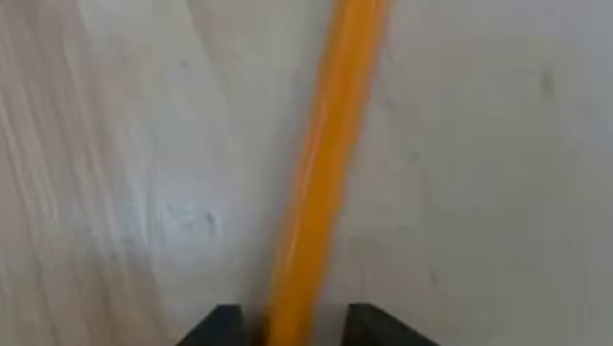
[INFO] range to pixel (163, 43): 0.093 m
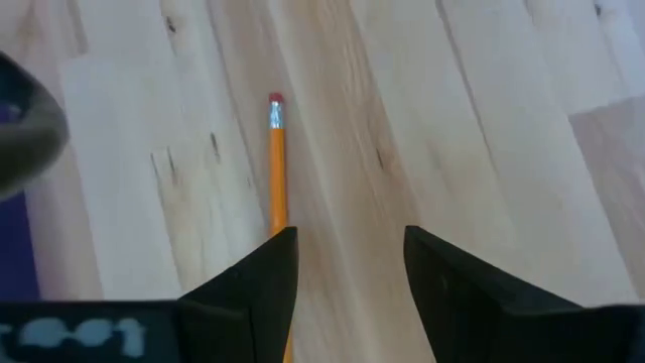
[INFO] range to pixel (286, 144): 0.175 m
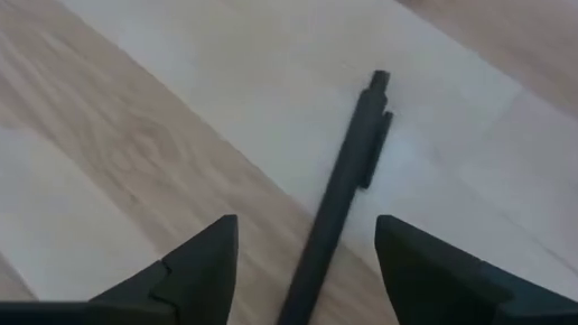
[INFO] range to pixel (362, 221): 0.129 m
